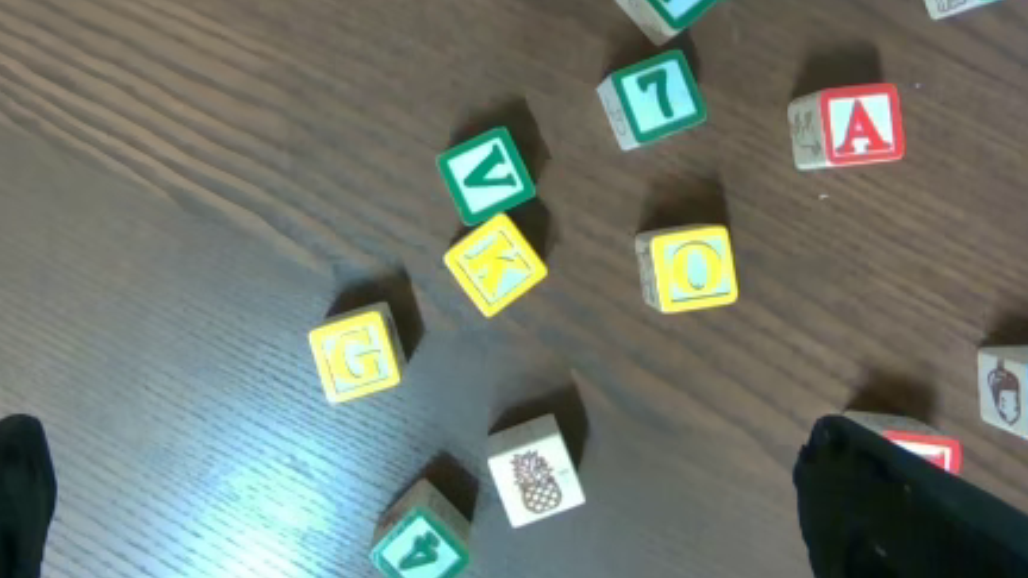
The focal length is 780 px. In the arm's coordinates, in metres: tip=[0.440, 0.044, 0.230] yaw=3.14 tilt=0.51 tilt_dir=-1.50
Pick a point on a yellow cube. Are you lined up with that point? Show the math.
Yellow cube: pixel (498, 269)
Going straight down, the gripper lands at: (436, 296)
Gap right in the picture ≈ 0.025 m
Gap up in the picture ≈ 0.013 m
Picture right, in the arm's axes = (cos(yaw), sin(yaw)) = (cos(3.14), sin(3.14)) = (-1.000, 0.002)
Picture up, in the arm's axes = (-sin(yaw), cos(yaw)) = (-0.002, -1.000)
Move = gap right · picture right + gap up · picture up = 0.025 · (-1.000, 0.002) + 0.013 · (-0.002, -1.000) = (-0.025, -0.013) m
Goal = tip + move = (0.440, 0.044) + (-0.025, -0.013) = (0.415, 0.031) m
Length of the move = √((-0.025)² + (-0.013)²) = 0.028 m
Lined up (within 0.02 m)? 0.028 ≥ 0.02, so no
